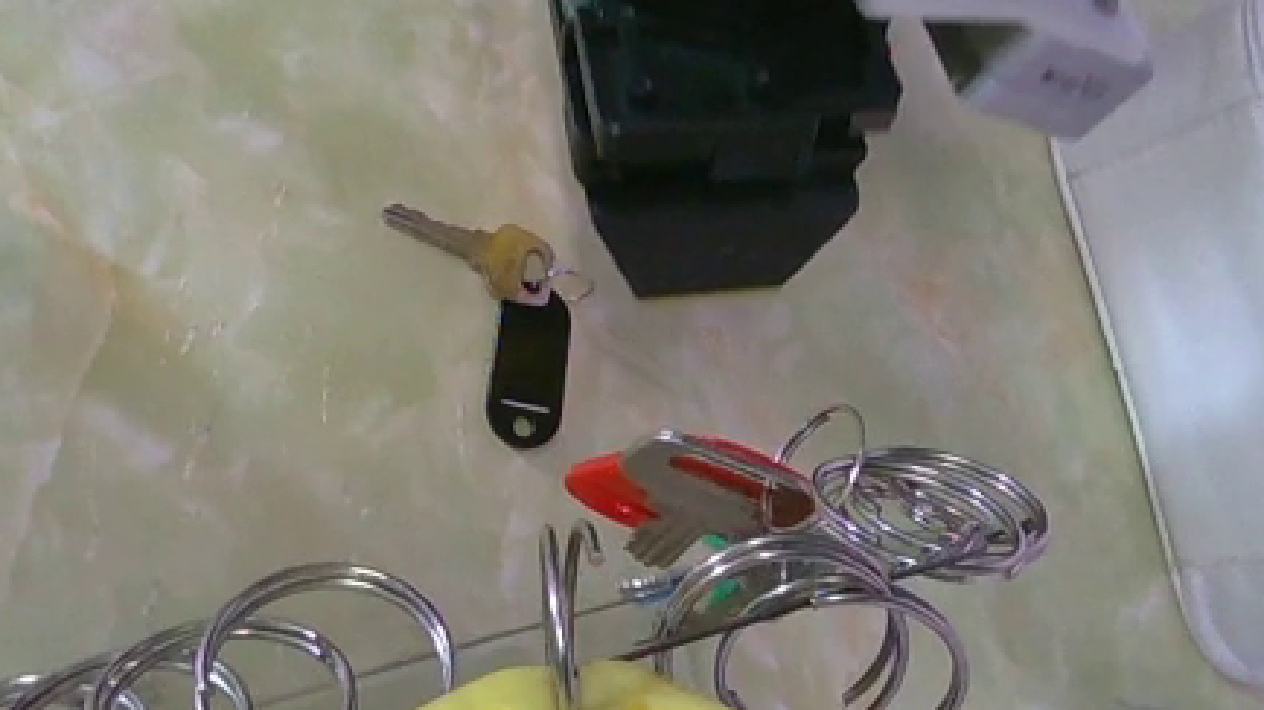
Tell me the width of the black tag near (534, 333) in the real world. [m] 0.021 meters
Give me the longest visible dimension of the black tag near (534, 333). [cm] 4.0 centimeters
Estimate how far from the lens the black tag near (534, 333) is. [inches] 12.8 inches
